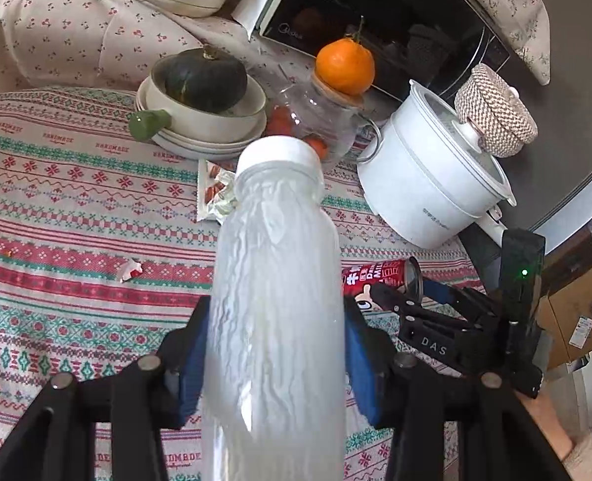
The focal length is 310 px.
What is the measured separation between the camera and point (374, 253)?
0.421 m

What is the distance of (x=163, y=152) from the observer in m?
0.322

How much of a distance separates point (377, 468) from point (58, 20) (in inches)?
27.44

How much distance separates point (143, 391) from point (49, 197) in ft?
0.854

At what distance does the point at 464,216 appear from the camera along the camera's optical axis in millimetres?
400

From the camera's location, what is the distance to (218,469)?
0.233ft

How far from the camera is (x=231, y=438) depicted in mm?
76

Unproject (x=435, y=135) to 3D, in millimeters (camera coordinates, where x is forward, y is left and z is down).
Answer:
(349, -183, -133)

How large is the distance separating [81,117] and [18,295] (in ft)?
0.759

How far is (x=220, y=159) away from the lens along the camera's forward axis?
337 millimetres

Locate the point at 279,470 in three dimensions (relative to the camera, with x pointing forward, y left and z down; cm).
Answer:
(6.9, 0.3, 6.6)

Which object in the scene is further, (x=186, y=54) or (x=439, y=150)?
(x=439, y=150)

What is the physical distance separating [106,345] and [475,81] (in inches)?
22.84

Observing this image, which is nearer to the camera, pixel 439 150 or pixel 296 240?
pixel 296 240

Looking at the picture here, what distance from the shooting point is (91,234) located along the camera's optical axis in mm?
229

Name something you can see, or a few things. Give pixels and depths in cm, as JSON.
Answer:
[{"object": "patterned tablecloth", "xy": [41, 263], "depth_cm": 18.9}, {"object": "black microwave", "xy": [387, 1], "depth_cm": 33.3}, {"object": "empty bottle", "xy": [276, 342], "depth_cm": 9.2}]

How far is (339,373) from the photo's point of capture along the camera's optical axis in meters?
0.095

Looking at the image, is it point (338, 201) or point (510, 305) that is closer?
point (510, 305)
